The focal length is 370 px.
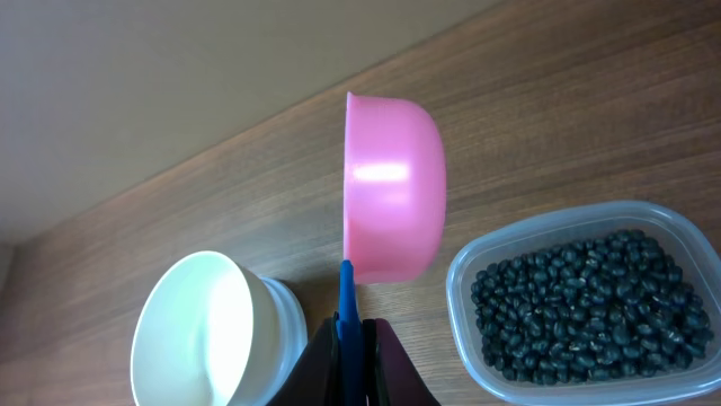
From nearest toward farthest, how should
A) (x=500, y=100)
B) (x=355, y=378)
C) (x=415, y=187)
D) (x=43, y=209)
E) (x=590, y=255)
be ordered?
(x=355, y=378) < (x=415, y=187) < (x=590, y=255) < (x=500, y=100) < (x=43, y=209)

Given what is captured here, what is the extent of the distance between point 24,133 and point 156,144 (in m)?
0.18

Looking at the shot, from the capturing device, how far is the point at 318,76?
1.657 ft

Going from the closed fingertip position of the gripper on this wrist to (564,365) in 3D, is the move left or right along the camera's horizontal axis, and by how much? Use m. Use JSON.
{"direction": "right", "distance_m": 0.134}

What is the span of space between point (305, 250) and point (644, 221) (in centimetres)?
32.8

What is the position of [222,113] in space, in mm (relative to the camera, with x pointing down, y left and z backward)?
(-134, 202, -549)

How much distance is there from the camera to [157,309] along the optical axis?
39.9 centimetres

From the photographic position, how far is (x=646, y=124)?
313mm

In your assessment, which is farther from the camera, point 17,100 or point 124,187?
point 124,187

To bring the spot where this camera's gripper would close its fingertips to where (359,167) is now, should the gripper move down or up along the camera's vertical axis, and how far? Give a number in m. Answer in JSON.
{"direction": "up", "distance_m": 0.045}

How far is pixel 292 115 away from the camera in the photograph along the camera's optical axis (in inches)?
21.39

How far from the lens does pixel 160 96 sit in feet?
1.66

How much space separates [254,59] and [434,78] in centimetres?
23.0

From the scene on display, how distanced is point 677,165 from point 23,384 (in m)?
0.99

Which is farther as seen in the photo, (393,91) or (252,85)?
(252,85)

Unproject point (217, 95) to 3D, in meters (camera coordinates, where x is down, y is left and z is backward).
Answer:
(-0.151, 0.197, -0.515)

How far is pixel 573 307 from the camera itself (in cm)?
25.1

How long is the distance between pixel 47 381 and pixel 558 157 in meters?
0.84

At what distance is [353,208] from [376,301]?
290mm

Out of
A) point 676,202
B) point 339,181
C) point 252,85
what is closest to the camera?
point 676,202

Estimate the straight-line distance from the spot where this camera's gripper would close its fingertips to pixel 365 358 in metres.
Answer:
0.01

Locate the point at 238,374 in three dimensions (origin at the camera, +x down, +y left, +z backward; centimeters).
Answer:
(18.1, 12.4, -38.1)

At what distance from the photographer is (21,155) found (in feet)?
1.92

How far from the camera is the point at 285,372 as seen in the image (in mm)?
364

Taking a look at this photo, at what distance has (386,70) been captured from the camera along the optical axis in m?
0.48

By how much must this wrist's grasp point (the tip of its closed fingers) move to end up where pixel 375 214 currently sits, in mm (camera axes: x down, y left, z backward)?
(-31, -6, -13)

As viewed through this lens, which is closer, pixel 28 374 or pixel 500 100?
pixel 500 100
